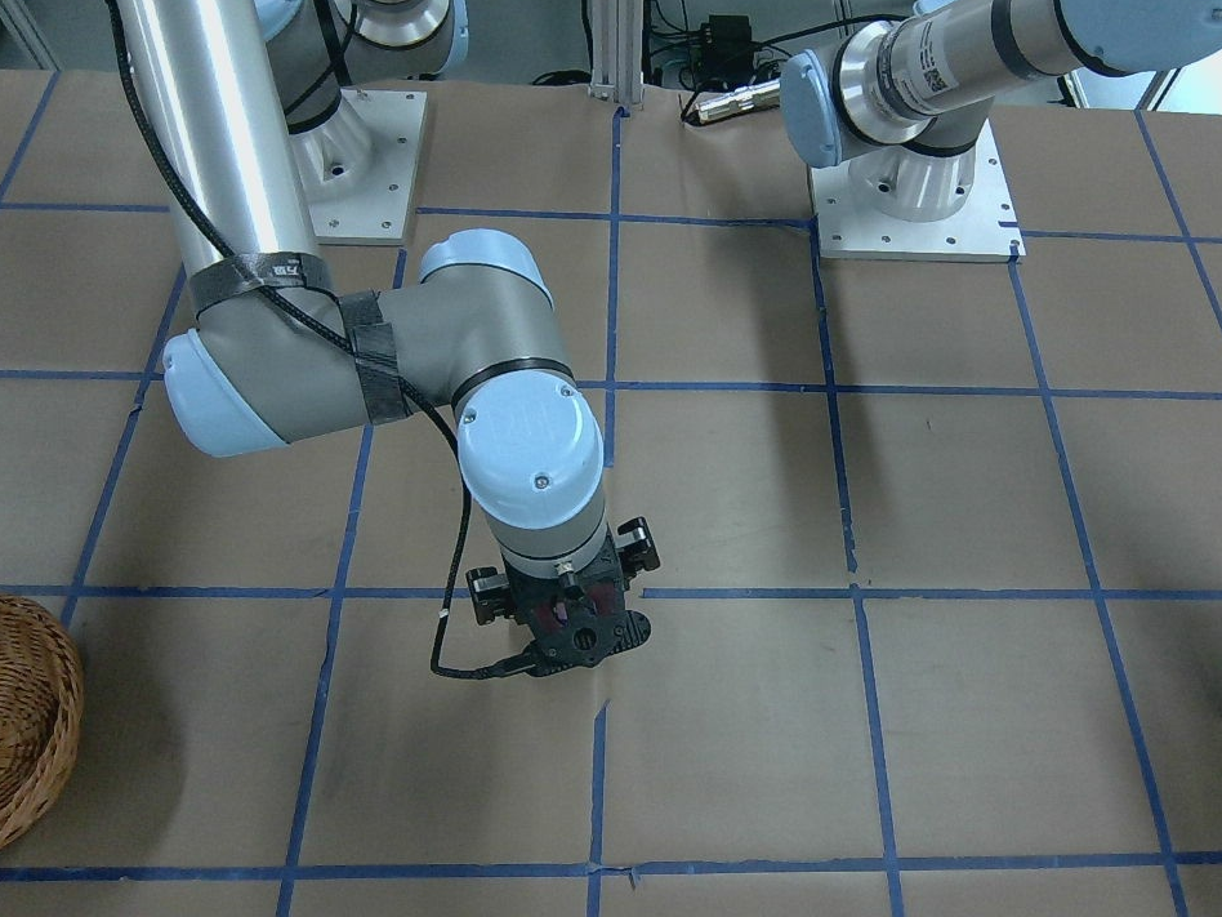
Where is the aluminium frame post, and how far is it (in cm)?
(616, 61), 114.5 cm
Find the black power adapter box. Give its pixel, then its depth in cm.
(721, 50), 223.9 cm
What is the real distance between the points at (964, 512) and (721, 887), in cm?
43.2
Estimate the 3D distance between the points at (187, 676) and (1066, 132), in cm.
122.4
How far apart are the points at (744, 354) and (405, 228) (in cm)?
43.0
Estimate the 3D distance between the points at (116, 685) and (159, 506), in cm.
17.6
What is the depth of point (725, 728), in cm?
79.6
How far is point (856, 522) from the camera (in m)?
0.902
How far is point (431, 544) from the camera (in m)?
0.868
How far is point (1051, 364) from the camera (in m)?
1.013
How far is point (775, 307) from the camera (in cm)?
103.4
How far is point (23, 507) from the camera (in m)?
0.867
